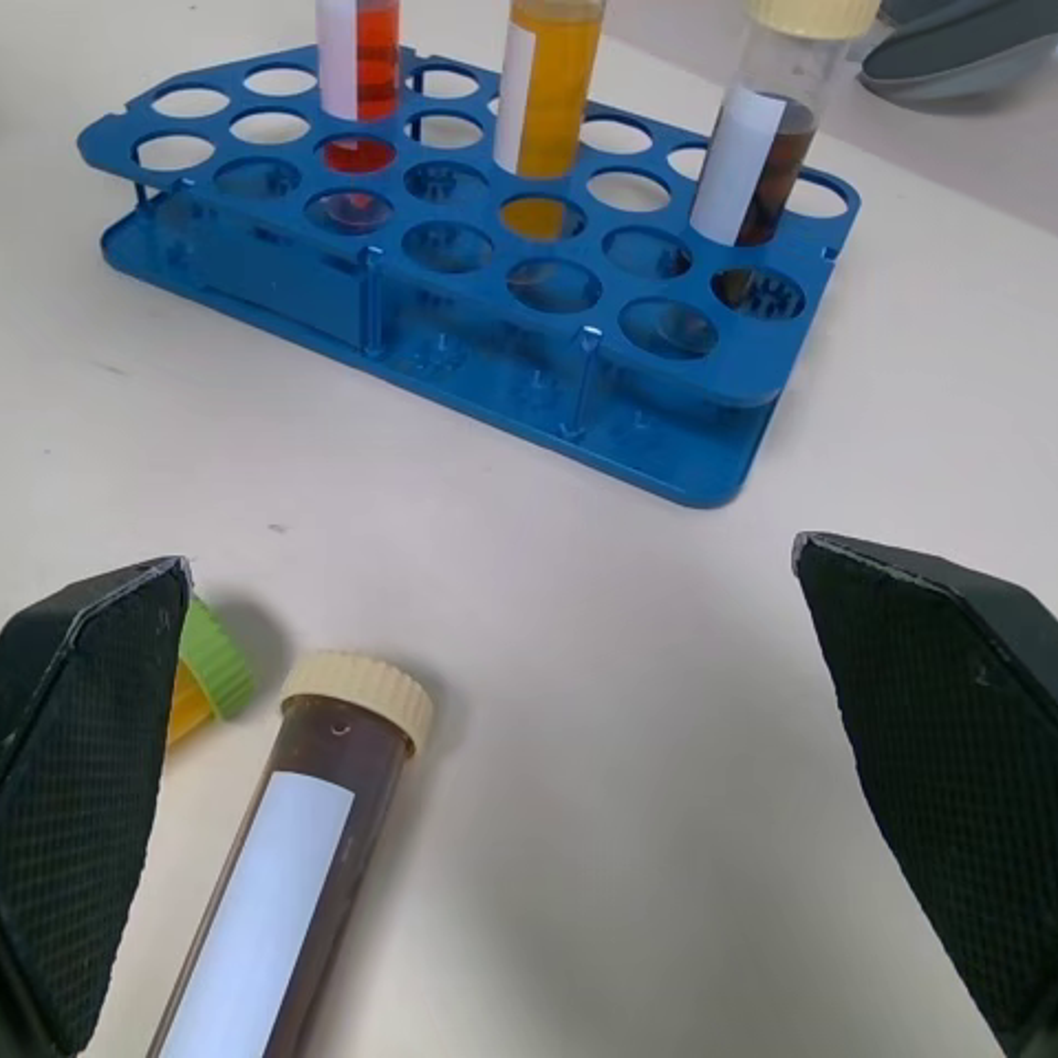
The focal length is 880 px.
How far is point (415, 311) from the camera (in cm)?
29.2
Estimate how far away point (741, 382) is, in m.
0.234
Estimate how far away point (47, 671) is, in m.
0.068
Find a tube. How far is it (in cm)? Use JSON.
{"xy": [252, 979], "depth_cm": 15.3}
